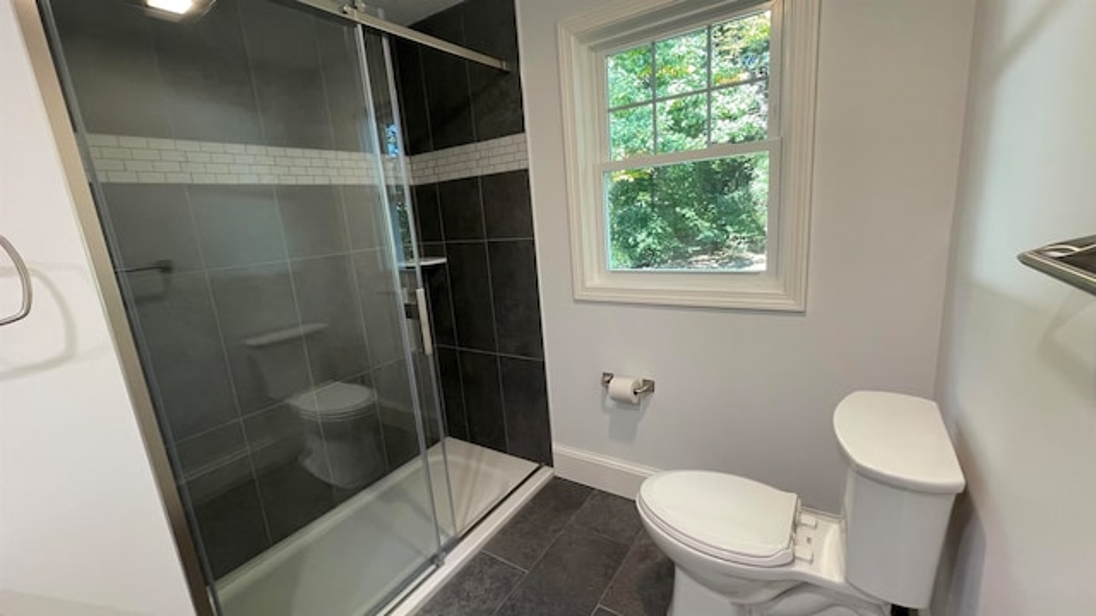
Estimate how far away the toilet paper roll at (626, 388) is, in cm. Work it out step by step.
Opposite edges: (608, 395), (641, 395)
True span ≈ 14.4 cm
Span in the image = 641 − 608 = 33 px
Focal length ≈ 430 px
Depth = focal length × true span / span in the image = 430 × 14.4 / 33 = 187.6 cm
